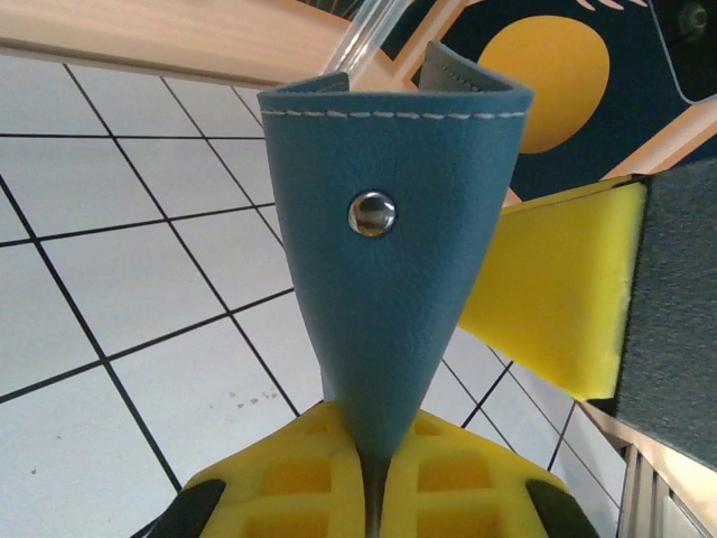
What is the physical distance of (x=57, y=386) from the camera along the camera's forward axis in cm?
25.4

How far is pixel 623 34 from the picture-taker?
537mm

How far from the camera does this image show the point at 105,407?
0.860 ft

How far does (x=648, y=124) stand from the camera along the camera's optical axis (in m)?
0.543

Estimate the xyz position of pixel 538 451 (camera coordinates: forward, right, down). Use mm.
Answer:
(487, 201, 199)

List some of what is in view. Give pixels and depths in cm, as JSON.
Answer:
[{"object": "steel snap", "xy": [371, 213], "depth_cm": 6.0}, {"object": "holder", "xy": [392, 280], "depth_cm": 6.2}]

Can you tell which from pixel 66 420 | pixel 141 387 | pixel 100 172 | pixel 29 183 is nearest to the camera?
pixel 66 420

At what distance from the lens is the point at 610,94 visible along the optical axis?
0.557m

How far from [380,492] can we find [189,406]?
0.847 ft

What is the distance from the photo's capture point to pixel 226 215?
1.390ft

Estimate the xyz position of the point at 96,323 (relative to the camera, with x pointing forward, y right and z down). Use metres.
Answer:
(0.289, -0.171, 0.034)

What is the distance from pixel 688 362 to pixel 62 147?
428 millimetres

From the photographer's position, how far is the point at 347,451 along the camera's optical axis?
72mm

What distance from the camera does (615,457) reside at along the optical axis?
577 mm

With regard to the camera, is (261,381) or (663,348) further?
(261,381)

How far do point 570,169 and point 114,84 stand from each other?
0.562 m

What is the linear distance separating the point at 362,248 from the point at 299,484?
4.0cm

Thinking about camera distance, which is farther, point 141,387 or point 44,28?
point 44,28
